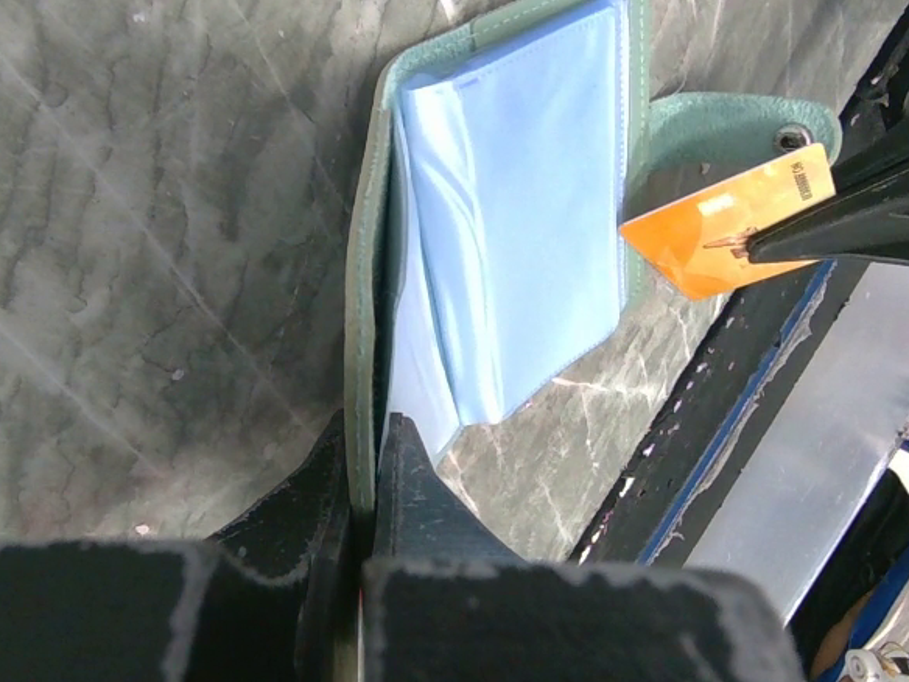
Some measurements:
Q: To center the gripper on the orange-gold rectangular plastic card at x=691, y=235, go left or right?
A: It's right for the orange-gold rectangular plastic card at x=691, y=235.
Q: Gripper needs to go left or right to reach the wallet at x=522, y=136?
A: Right for the wallet at x=522, y=136.
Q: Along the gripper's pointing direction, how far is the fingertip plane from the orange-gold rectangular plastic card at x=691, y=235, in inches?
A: Around 2.9 inches to go.
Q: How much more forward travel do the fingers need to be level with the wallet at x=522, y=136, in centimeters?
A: Around 5.2 centimeters to go.
